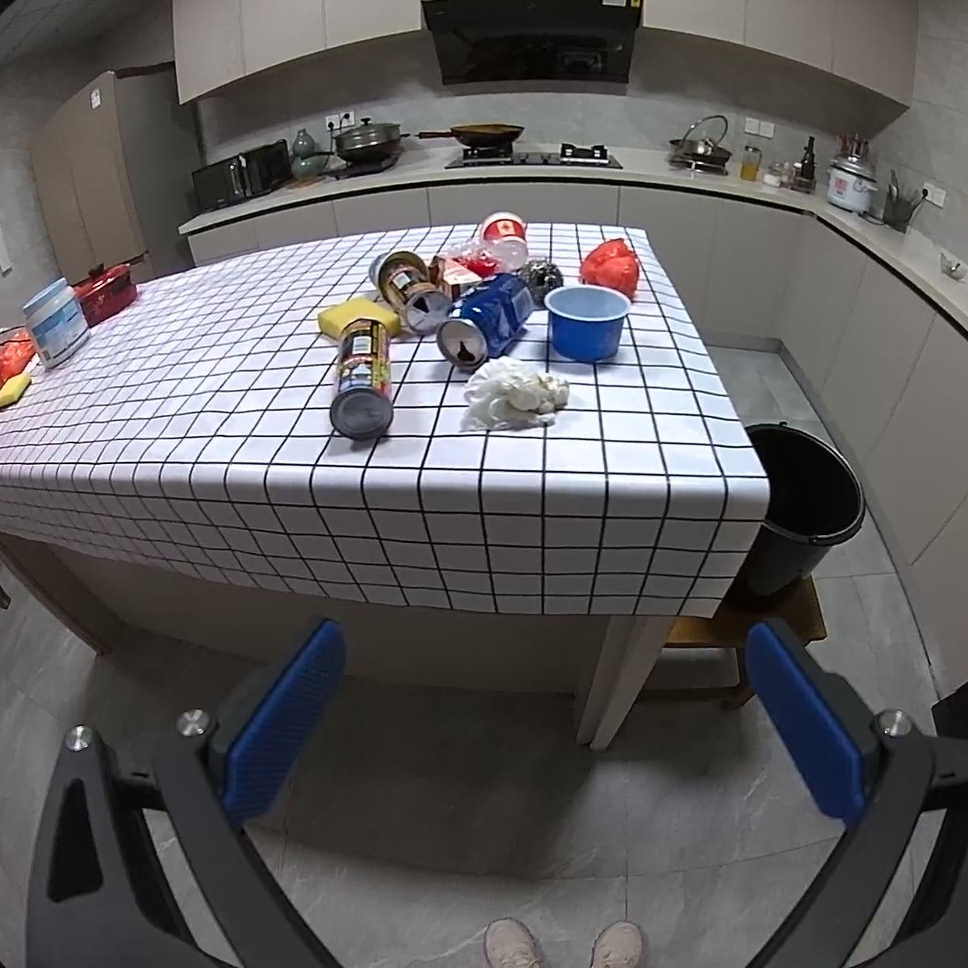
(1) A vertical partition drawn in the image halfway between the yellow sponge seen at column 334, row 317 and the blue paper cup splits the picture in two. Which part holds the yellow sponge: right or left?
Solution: left
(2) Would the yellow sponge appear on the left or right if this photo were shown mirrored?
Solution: right
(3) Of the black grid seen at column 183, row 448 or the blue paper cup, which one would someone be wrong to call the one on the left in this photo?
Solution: the blue paper cup
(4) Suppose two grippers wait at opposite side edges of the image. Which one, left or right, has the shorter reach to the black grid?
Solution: left
